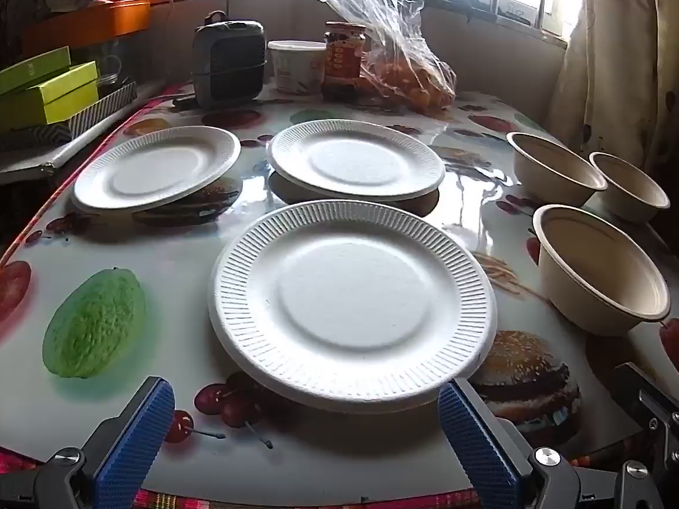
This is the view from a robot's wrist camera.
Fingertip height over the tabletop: 4 cm.
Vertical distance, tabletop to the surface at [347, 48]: 9 cm.
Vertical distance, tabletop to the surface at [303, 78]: 3 cm.
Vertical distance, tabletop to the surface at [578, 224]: 3 cm.
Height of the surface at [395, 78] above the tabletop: 4 cm.
